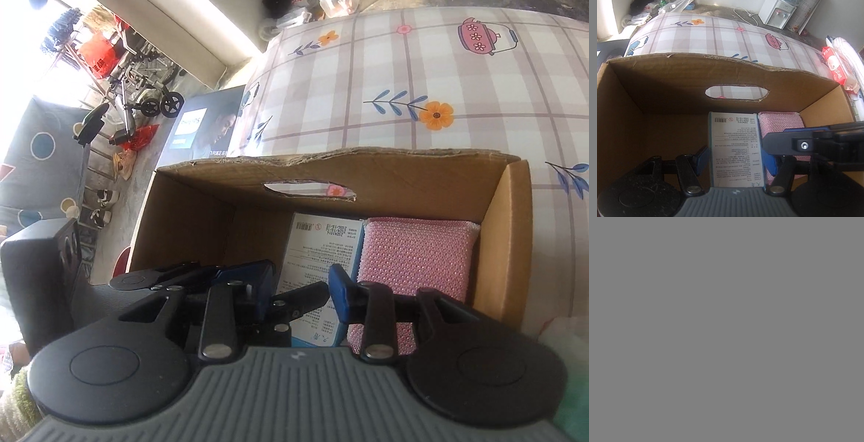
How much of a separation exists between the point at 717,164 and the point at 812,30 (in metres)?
2.191

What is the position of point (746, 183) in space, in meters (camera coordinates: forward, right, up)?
(0.160, 0.019, -0.094)

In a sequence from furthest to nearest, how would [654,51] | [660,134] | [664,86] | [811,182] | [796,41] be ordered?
[796,41], [654,51], [660,134], [664,86], [811,182]

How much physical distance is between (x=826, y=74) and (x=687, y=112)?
440 mm

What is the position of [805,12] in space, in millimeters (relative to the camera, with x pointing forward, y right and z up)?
(1203, 863, 1151)

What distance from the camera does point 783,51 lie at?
1.170ft

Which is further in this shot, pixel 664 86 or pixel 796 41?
pixel 796 41

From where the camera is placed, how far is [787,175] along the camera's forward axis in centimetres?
7.2

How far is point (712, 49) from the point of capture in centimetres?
28.8

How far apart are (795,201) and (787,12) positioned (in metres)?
1.702

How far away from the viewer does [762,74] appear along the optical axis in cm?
14.1

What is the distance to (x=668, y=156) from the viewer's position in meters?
0.172

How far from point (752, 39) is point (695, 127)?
27.8cm

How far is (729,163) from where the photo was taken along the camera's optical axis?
16.8 cm

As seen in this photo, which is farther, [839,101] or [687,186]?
[839,101]

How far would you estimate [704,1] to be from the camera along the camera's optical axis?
4.200 ft

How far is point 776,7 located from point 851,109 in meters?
1.512

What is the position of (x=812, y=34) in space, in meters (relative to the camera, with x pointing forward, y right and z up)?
(1.625, 1.191, 1.109)

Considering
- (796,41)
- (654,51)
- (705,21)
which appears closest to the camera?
(654,51)

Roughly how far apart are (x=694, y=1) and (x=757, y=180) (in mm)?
1739

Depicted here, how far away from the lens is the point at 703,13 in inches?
47.72

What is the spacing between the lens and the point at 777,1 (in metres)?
1.094

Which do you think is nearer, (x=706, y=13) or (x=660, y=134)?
(x=660, y=134)
